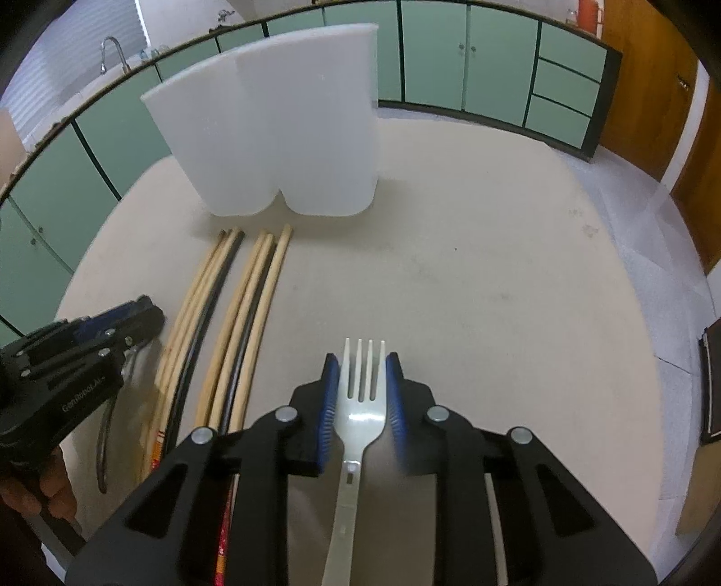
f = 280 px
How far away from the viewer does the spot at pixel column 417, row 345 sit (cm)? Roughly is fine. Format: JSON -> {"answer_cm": 13}
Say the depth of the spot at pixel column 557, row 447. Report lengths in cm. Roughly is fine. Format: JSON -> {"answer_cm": 9}
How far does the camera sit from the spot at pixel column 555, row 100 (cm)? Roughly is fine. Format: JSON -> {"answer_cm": 90}
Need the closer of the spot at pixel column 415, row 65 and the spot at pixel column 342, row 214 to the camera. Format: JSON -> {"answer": "spot at pixel column 342, row 214"}
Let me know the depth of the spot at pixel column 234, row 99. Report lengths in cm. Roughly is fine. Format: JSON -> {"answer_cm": 11}
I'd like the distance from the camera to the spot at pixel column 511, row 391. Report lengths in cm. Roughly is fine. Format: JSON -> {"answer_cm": 11}
